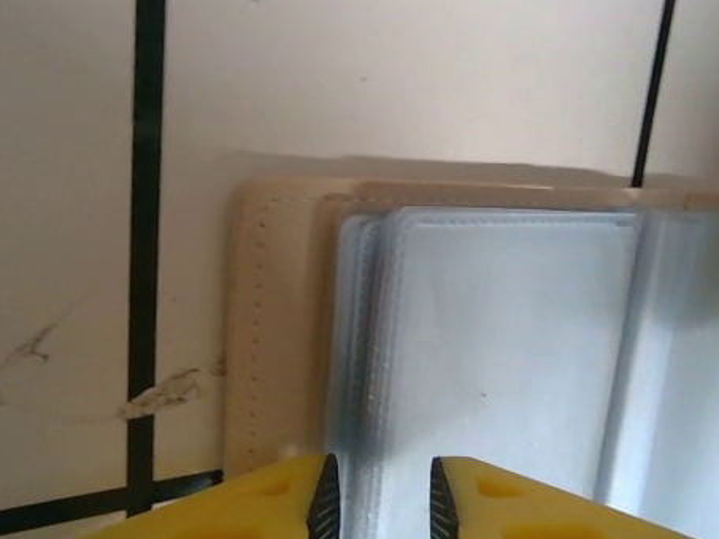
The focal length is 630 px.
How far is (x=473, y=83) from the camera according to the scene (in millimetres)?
105

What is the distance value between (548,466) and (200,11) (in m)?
0.10

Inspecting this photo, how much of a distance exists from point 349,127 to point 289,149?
0.034ft

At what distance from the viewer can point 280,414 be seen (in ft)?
0.33

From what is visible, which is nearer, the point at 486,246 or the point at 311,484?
the point at 311,484

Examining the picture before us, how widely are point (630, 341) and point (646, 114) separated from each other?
1.87 inches

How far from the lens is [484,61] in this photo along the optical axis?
105 millimetres

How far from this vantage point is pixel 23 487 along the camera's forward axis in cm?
8.7

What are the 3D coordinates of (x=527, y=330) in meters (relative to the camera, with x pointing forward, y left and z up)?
(0.115, -0.031, -0.011)

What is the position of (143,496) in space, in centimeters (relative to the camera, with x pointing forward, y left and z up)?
(9.6, 3.2, -3.4)

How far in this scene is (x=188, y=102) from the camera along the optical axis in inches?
3.33

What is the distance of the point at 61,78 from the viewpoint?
77mm

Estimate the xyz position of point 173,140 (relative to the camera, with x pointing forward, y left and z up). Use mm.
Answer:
(85, 25, 17)

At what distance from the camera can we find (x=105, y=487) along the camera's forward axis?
3.64 inches

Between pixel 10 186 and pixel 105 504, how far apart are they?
4.8 cm

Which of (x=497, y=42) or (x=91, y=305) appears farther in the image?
(x=497, y=42)

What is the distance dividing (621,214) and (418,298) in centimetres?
5.0

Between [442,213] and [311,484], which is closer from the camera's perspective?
[311,484]

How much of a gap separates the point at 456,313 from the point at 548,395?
3.1cm

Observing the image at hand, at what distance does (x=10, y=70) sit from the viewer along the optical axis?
0.07 metres

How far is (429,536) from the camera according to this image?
0.12 m
